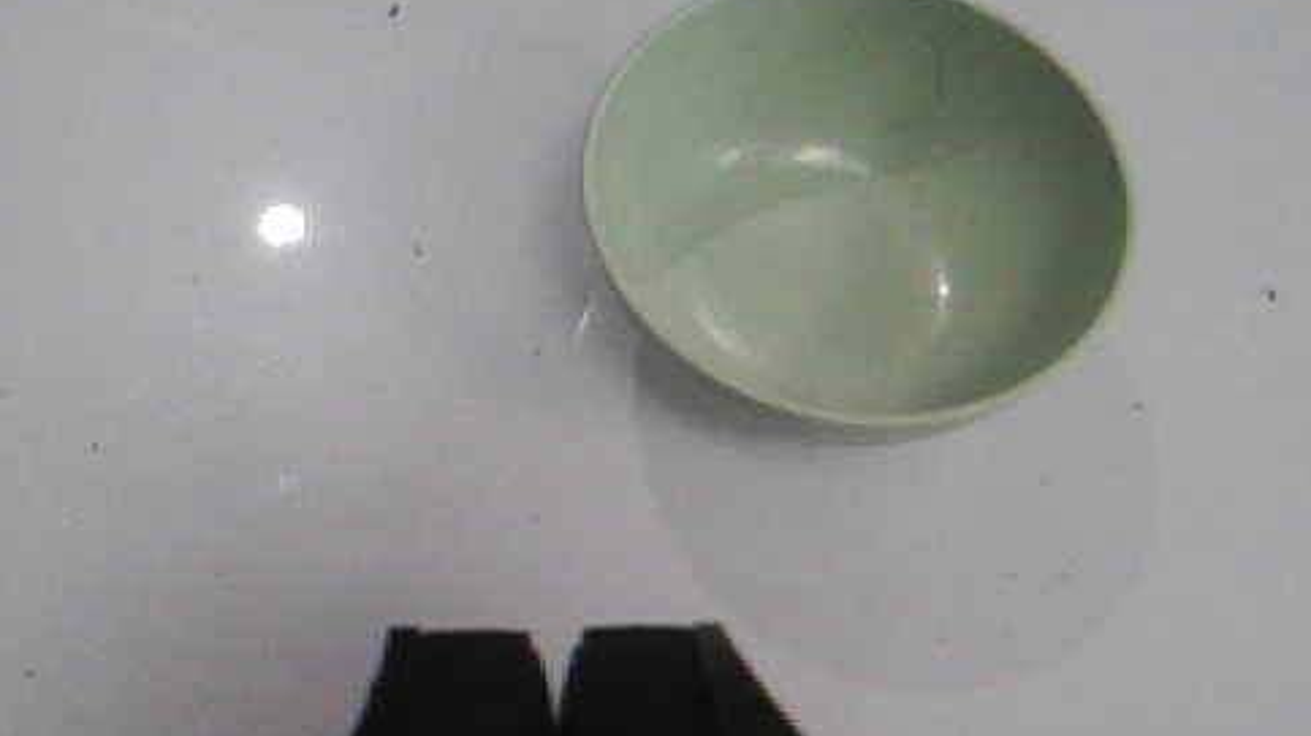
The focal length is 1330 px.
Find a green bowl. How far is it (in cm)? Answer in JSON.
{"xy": [856, 194], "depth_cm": 40.1}
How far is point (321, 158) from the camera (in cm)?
40.4
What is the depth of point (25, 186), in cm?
39.8
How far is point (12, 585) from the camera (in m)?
0.345
